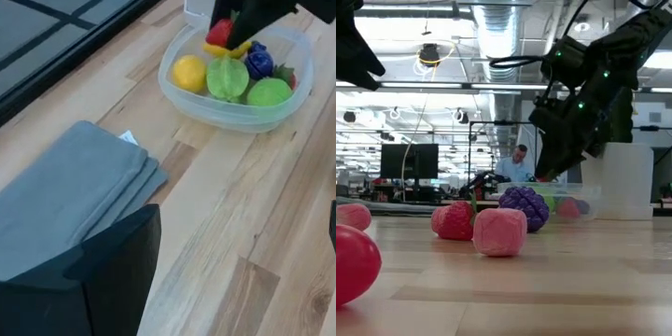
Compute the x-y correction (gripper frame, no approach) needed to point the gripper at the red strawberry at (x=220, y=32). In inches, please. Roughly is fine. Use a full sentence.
For the TCP to aim directly at the red strawberry at (x=220, y=32), the required in-plane correction is 0 inches to the left and 3 inches up.
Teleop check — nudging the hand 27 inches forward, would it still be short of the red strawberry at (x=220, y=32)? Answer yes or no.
no
